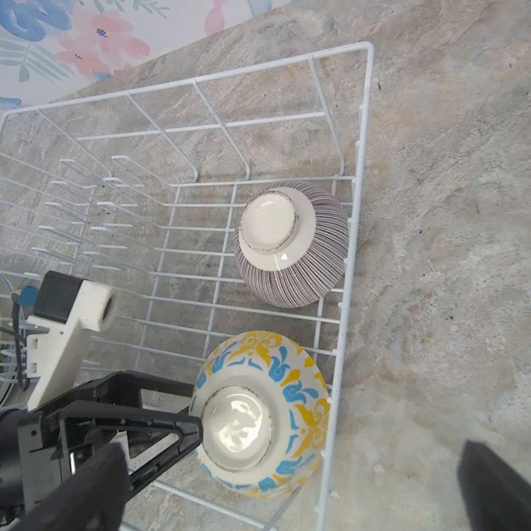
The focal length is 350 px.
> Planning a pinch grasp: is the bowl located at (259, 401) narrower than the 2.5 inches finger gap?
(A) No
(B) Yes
A
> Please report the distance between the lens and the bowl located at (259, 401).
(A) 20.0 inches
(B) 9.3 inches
B
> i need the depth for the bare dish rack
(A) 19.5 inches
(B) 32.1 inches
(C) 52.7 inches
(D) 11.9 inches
A
